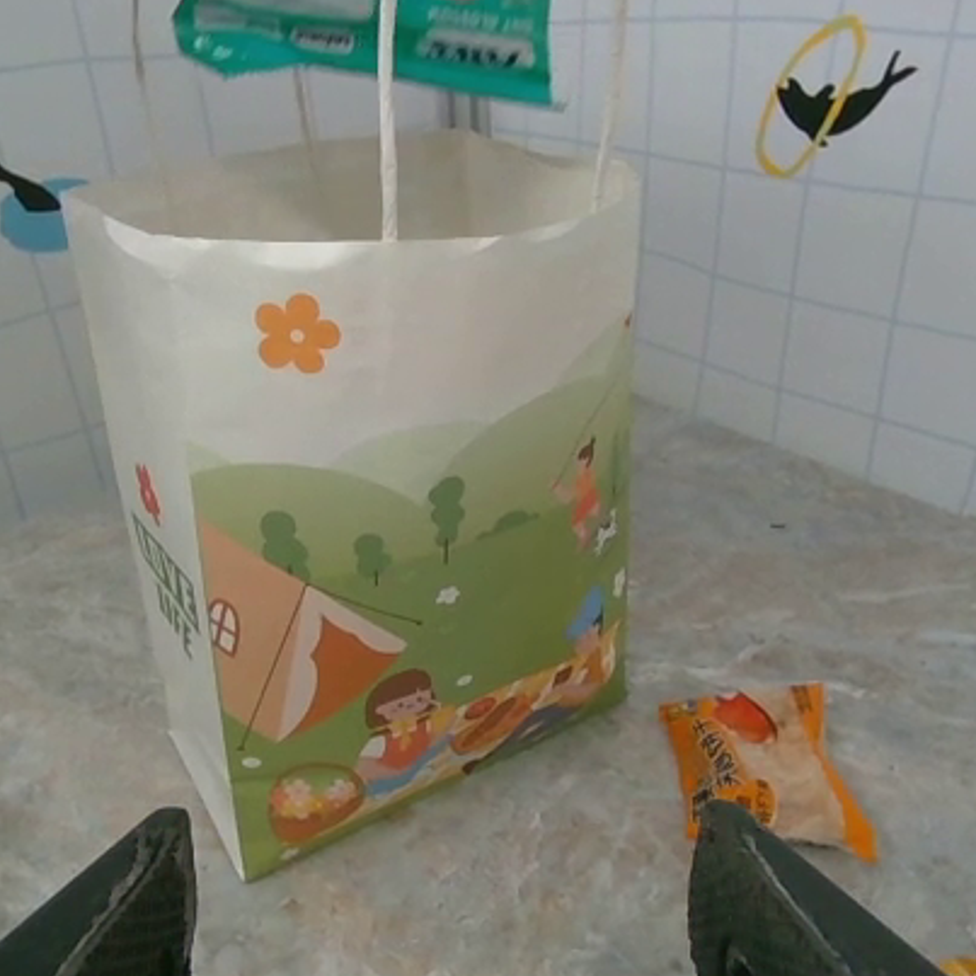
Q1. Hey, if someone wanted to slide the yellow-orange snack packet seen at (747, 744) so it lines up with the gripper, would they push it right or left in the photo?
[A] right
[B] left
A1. [B]

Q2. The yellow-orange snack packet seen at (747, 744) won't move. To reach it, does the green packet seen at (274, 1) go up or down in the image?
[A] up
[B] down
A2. [B]

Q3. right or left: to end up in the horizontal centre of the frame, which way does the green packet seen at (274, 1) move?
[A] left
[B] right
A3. [B]

